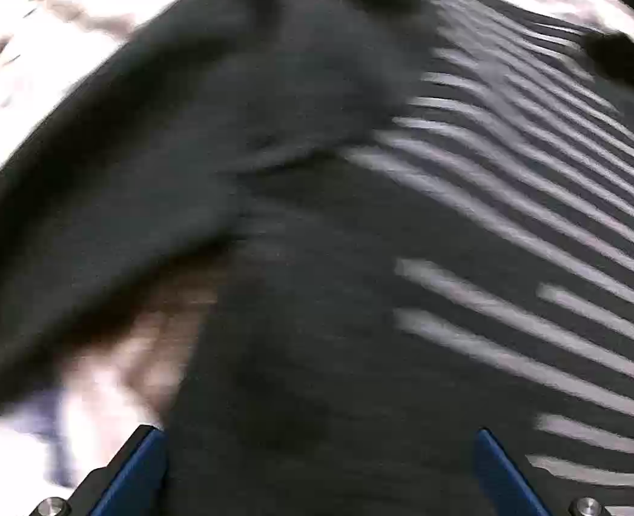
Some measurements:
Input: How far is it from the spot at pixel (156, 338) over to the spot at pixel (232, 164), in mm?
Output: About 74 mm
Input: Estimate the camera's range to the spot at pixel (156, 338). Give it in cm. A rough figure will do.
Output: About 12 cm
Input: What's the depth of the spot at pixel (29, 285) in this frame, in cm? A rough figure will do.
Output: About 11 cm
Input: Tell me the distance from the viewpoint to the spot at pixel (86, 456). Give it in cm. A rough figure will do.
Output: About 10 cm
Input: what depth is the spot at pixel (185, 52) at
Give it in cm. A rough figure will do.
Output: About 15 cm
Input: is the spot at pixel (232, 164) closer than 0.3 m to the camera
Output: Yes
